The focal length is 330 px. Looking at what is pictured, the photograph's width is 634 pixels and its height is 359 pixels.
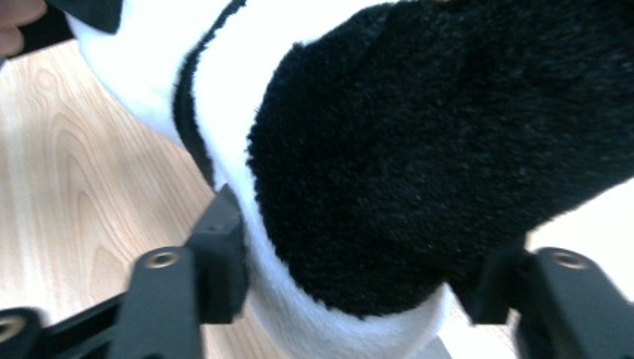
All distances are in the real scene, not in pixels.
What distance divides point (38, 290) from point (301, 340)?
206mm

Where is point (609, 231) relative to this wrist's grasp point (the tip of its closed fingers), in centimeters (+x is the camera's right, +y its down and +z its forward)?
(18.4, 2.5, 9.9)

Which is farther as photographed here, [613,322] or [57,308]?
[57,308]

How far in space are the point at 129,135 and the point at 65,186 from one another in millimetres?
65

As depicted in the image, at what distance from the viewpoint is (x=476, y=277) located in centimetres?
7.7

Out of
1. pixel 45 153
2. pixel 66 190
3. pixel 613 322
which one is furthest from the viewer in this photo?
pixel 45 153

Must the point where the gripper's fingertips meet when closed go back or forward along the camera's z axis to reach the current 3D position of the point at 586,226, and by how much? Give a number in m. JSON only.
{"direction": "forward", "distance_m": 0.101}

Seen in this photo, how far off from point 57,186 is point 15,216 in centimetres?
3.3

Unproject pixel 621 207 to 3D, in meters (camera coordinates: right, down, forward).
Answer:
(0.210, 0.018, 0.221)

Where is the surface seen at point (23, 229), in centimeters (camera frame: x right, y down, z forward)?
(-21.5, 3.6, 23.7)

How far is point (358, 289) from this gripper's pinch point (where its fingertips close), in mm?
34

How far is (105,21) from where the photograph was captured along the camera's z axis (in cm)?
12.7

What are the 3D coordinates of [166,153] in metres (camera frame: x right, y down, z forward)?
(-0.126, -0.023, 0.274)

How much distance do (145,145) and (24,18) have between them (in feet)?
0.392

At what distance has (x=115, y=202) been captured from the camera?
0.810ft

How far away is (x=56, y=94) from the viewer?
1.098 feet

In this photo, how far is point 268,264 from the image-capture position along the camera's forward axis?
92mm

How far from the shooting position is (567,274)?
0.206 feet

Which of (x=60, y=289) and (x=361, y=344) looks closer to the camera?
(x=361, y=344)

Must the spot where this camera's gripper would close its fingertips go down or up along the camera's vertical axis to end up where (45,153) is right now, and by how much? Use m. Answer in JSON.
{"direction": "up", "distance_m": 0.032}

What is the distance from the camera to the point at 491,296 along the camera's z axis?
0.076 meters

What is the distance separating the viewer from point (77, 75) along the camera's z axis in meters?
0.353

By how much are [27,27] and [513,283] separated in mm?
259

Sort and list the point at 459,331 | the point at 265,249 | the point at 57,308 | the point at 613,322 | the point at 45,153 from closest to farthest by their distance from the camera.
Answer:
the point at 613,322, the point at 265,249, the point at 459,331, the point at 57,308, the point at 45,153

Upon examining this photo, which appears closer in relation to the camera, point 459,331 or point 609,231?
point 459,331

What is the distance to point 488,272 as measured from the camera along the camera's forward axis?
0.074 m

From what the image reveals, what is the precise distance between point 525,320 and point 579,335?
0.021 metres
